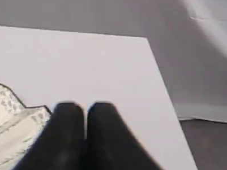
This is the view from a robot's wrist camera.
the surface at (92, 118) distance from lens: 0.11 m
the surface at (3, 5) depth from viewpoint: 1.57 m
camera-nearest of the surface at (26, 53) and the surface at (218, 41): the surface at (26, 53)
the surface at (212, 65)/the surface at (4, 47) farther from lens: the surface at (212, 65)
viewer distance to the surface at (143, 20): 1.67 m
distance the surface at (26, 53) to the surface at (143, 20): 0.98 m
estimated 3D distance, the surface at (3, 5) to the surface at (4, 47): 0.87 m
